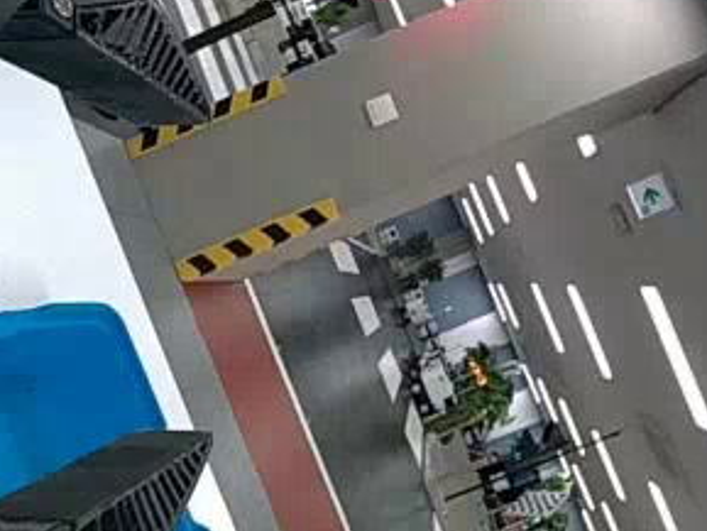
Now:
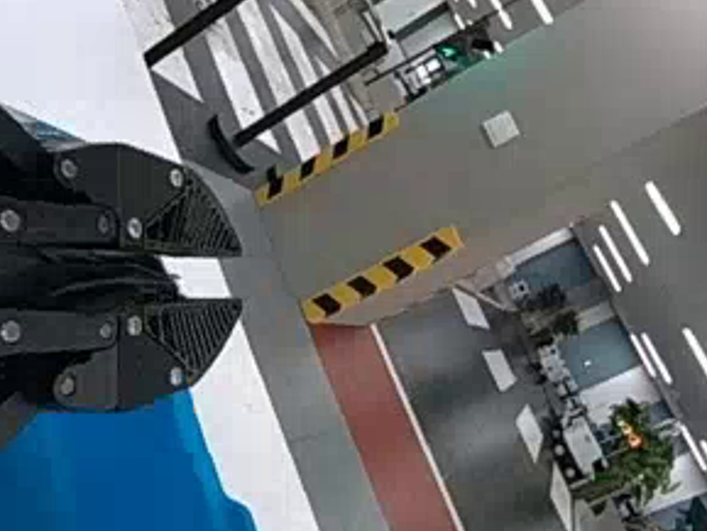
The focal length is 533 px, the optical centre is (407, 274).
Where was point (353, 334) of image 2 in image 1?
[227, 289]
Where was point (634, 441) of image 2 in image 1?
[482, 381]
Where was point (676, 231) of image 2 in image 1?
[533, 199]
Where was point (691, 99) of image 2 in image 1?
[546, 108]
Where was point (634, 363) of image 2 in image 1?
[489, 309]
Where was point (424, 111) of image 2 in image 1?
[309, 80]
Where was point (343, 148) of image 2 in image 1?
[225, 107]
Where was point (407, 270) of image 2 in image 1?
[283, 236]
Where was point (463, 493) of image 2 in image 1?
[325, 434]
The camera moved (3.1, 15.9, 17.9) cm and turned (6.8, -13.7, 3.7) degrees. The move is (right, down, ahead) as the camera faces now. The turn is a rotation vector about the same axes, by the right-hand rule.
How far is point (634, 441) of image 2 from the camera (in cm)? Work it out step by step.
In image 1: (482, 381)
Lens distortion: small
With the camera's turn undone = (482, 381) rotated by (-6.8, 13.7, -3.7) degrees = (634, 449)
Parallax in y = 449 - 441 = 8 px, too small to triangulate
Depth ~ 854.0 cm
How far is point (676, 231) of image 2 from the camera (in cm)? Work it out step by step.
In image 1: (533, 199)
Lens distortion: small
With the camera's turn undone = (533, 199) rotated by (-6.8, 13.7, -3.7) degrees = (673, 246)
Parallax in y = 246 - 231 = 15 px
Pixels from centre = 246 - 274 = -28 px
Depth = (focal length * move down - pixels from centre * move ahead) / parallax = (533 * 15.9 - (-28) * 17.9) / 15 = (8474.7 - (-501.2)) / 15 = 8975.9 / 15 = 598.4 cm
